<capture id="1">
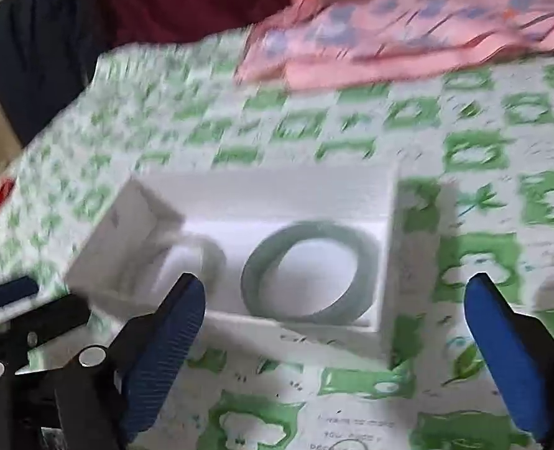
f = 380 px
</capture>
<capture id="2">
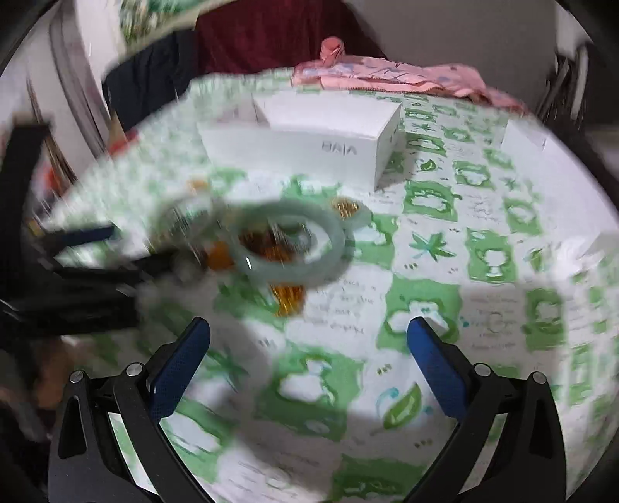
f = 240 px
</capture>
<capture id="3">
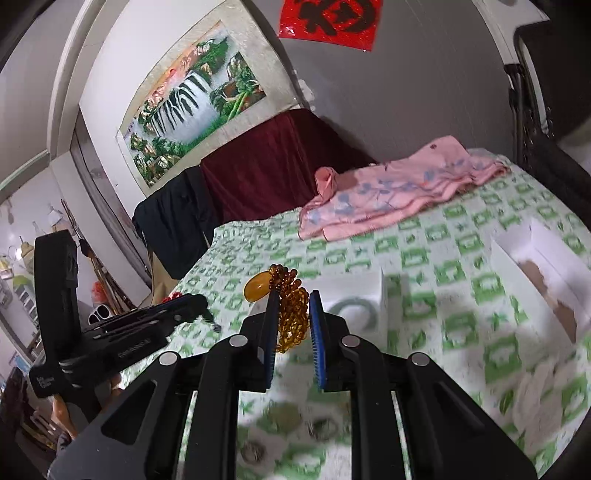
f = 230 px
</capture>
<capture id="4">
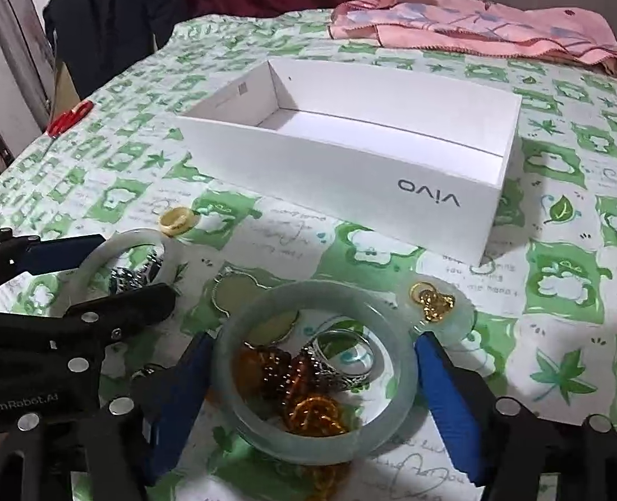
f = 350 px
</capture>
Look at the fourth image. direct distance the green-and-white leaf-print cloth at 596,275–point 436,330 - 8.9 centimetres.
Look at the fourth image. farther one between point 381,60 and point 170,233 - Point 381,60.
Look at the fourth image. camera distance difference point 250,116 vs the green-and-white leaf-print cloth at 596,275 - 12.3 centimetres.
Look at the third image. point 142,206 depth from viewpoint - 100.5 centimetres.
